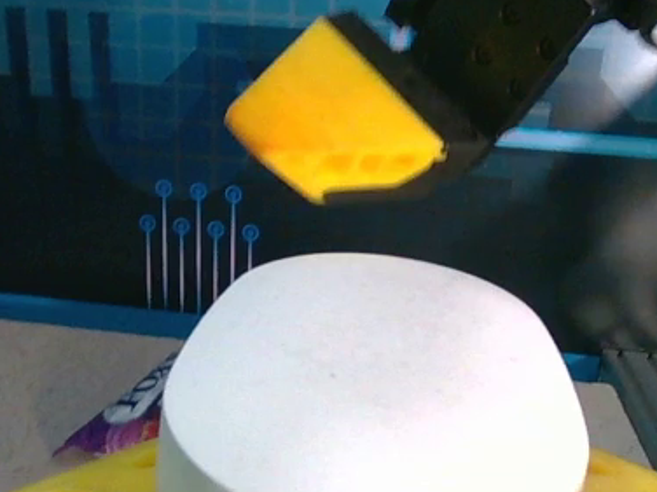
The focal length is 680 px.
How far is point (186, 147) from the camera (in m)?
0.681
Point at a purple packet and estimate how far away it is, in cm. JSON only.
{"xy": [126, 424], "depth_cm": 46.2}
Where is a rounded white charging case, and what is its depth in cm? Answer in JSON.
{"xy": [371, 468], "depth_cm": 5.0}
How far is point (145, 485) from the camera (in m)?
0.071
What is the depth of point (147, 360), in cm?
61.3
